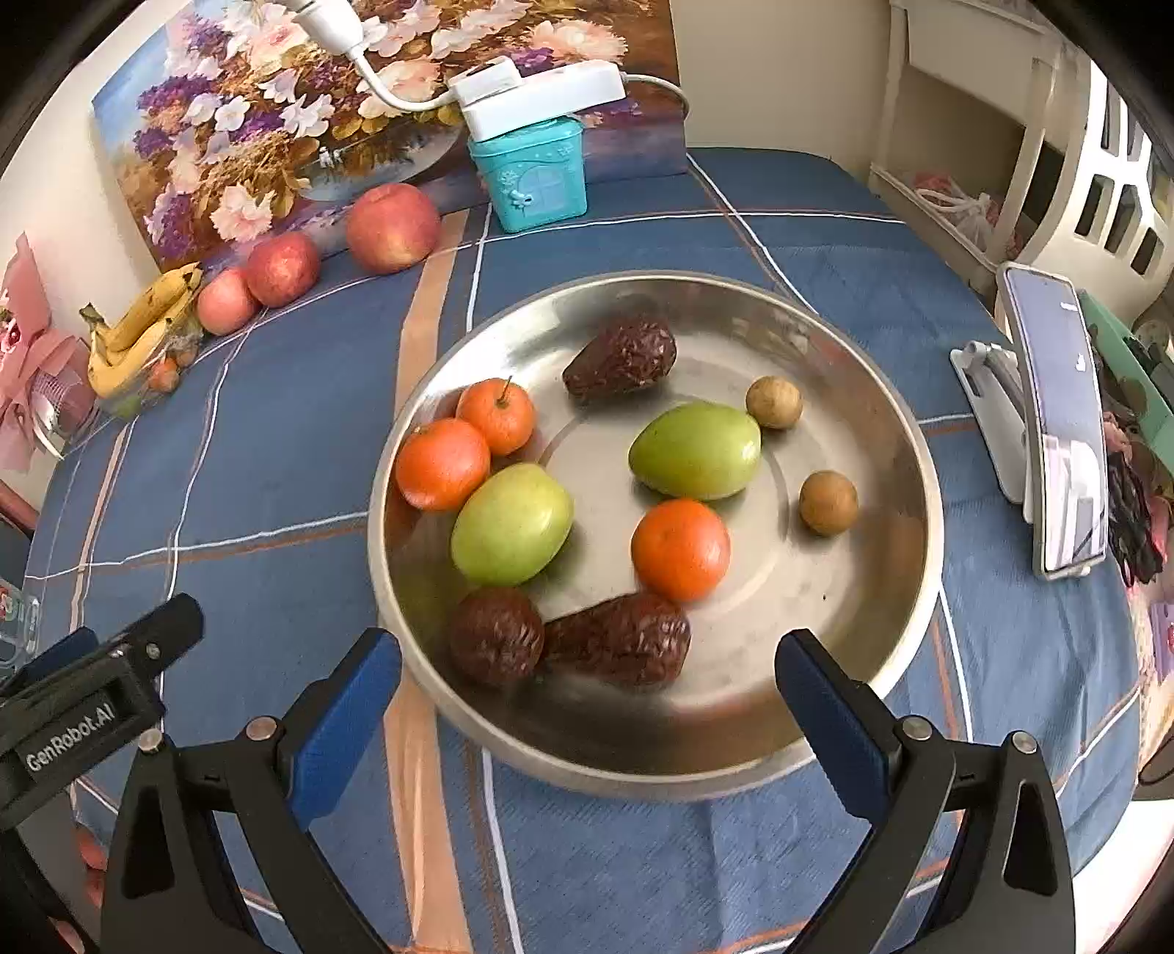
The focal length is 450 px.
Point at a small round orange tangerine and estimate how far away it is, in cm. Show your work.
Pixel: (495, 405)
Edges: (473, 384), (527, 441)
Size in the image = sqrt((527 - 473)^2 + (441 - 384)^2) = 79 px
Real size ≈ 3.5 cm
Distance = focal length * real size / size in the image = 450 * 3.5 / 79 = 19.9 cm
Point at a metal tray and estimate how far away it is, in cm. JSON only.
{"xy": [719, 730], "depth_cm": 13.5}
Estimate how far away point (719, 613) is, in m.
0.164
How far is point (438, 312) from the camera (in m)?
0.254
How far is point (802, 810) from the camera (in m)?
0.123
